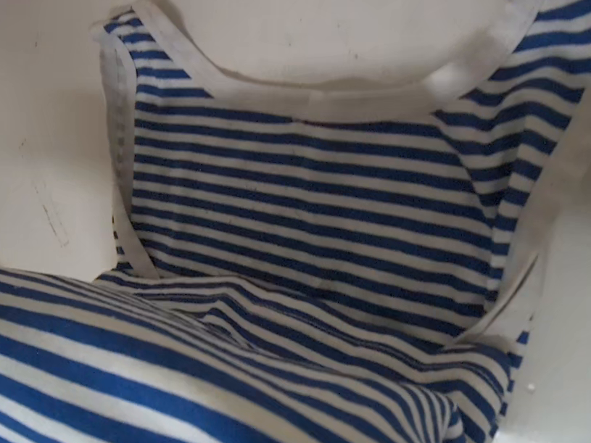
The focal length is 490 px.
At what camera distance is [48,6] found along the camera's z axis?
0.36 m

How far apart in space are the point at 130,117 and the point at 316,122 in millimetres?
135

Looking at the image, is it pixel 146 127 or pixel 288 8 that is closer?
pixel 288 8

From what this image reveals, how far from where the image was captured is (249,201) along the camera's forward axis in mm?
257

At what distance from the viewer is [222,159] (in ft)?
0.88

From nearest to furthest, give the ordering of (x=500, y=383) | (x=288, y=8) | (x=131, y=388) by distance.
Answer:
(x=131, y=388)
(x=500, y=383)
(x=288, y=8)

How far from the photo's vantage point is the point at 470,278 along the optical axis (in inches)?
7.63

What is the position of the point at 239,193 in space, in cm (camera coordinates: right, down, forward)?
(-2.9, -1.3, 26.0)

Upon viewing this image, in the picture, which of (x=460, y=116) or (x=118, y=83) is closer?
(x=460, y=116)

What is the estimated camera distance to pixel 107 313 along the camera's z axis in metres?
0.14

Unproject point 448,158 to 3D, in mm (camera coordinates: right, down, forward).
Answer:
(62, -23, 201)

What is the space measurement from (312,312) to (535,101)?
120mm

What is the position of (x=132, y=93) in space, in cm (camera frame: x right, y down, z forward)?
(-10.0, -7.2, 30.9)

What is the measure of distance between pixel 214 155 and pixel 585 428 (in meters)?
0.21

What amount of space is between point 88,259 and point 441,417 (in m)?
0.28

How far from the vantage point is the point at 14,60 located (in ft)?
1.28

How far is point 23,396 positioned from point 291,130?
0.16 meters

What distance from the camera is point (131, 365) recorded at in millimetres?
116

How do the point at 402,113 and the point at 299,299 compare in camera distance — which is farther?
the point at 299,299

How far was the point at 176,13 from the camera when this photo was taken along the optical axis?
0.945ft

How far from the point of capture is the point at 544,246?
17.8cm

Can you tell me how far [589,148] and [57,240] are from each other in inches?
13.28

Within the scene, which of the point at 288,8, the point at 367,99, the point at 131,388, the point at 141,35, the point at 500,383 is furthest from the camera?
the point at 141,35
